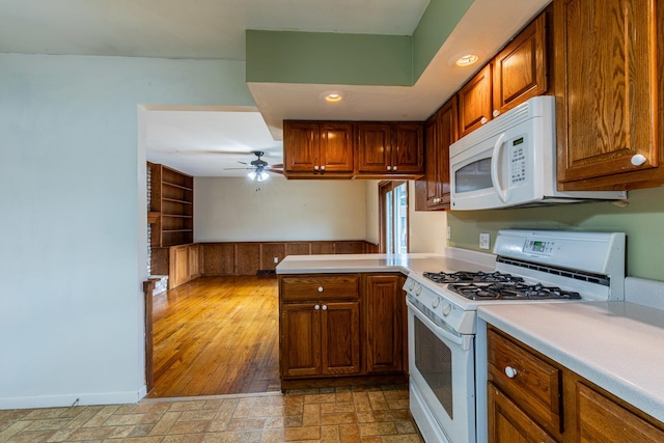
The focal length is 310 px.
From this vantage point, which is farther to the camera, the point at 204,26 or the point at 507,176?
the point at 204,26

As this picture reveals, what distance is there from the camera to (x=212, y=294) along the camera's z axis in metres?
5.39

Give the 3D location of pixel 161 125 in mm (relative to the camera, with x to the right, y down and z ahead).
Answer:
(-1955, -1105, 3590)

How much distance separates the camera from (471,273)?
1.79m

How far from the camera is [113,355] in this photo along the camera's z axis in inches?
84.7

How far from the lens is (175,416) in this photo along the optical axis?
198 cm

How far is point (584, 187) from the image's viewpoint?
110cm

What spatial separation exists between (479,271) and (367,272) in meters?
0.73

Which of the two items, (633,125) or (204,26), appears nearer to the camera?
(633,125)

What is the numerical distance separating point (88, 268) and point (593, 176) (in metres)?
2.80

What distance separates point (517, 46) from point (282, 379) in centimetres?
238

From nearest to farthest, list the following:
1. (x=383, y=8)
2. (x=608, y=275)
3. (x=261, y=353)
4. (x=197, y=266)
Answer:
1. (x=608, y=275)
2. (x=383, y=8)
3. (x=261, y=353)
4. (x=197, y=266)

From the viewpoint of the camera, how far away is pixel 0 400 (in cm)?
209

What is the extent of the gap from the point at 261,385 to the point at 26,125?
2.43 m

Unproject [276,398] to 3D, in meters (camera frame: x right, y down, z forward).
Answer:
(-0.38, 1.22, 2.16)

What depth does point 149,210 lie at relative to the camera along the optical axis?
5.74m

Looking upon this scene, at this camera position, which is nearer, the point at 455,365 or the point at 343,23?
the point at 455,365

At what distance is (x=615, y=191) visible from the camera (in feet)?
3.86

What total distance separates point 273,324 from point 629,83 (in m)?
3.66

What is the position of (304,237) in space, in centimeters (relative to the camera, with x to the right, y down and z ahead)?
(-67, 38, 759)

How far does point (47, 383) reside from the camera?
6.96 feet

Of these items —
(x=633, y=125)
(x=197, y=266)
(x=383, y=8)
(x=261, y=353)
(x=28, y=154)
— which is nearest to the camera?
(x=633, y=125)

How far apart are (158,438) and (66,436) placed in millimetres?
545
